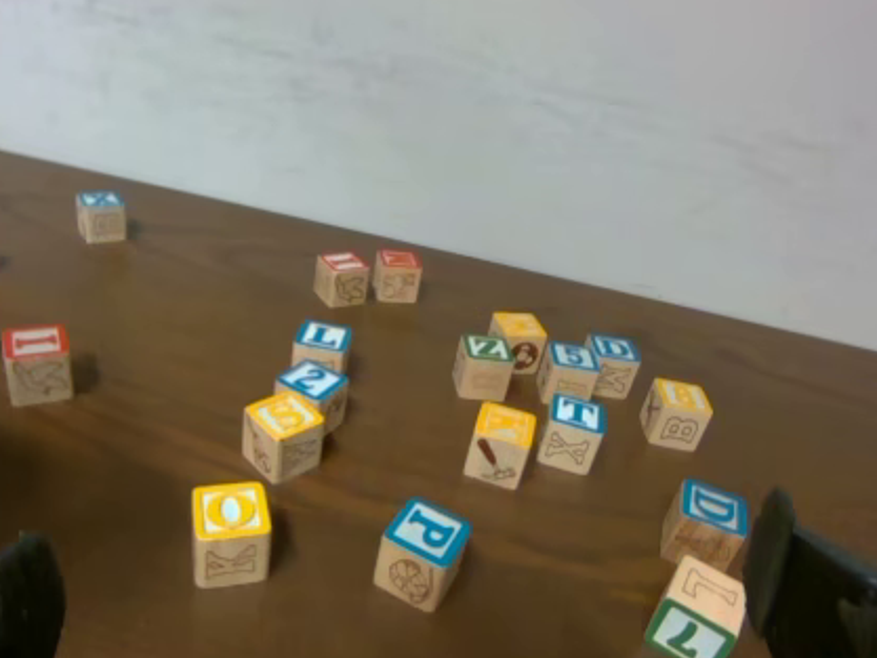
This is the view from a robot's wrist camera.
**Can the hand, opened 19 mm, get around the block @ column 421, row 545?**
no

